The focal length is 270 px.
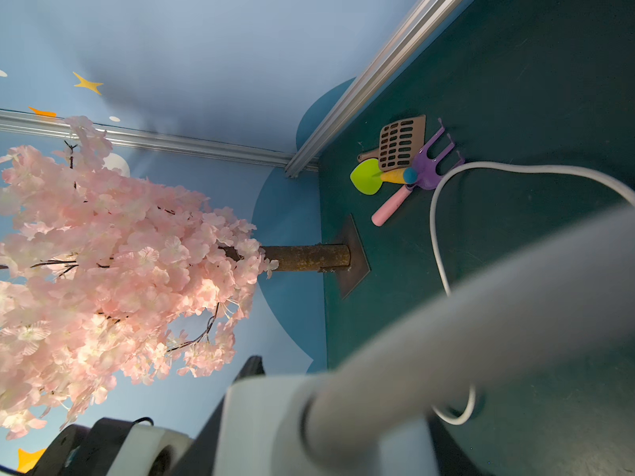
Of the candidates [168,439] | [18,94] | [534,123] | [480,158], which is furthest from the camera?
[18,94]

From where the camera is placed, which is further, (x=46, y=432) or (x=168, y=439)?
(x=46, y=432)

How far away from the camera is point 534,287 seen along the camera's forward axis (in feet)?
0.14

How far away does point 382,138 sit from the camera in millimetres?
499

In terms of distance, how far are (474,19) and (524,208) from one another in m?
0.25

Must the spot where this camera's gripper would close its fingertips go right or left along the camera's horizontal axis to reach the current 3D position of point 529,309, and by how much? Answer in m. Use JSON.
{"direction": "right", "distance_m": 0.033}

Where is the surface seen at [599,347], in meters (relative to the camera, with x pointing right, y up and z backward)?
(0.254, -0.092, -0.246)

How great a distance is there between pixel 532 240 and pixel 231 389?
0.34 metres

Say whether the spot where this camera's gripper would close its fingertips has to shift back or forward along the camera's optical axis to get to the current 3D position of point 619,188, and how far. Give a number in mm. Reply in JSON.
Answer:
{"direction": "forward", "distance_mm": 127}

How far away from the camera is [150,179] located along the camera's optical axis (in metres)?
0.68

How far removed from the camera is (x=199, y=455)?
6.4 cm

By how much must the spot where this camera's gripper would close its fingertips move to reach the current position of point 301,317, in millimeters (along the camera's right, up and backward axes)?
(-48, -165, -688)

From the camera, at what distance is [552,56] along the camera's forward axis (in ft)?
0.89

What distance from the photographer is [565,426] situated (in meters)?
0.27

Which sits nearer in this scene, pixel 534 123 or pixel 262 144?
pixel 534 123

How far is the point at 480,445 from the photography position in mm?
349

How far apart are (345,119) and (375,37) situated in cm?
14.7

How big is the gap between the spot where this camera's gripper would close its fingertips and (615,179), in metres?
0.30

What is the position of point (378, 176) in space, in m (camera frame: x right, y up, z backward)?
(0.123, 0.116, -0.528)

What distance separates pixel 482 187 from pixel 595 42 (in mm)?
157

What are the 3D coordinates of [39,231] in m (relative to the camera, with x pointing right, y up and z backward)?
(-0.400, 0.010, -0.384)

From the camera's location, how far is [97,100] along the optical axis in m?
0.54

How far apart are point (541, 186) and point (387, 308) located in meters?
0.31

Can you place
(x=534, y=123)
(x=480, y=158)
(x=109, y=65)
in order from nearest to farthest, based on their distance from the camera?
(x=534, y=123) → (x=480, y=158) → (x=109, y=65)

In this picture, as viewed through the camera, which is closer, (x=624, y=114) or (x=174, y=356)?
(x=624, y=114)

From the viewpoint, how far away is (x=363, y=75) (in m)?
0.45

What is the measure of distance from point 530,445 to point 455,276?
0.18m
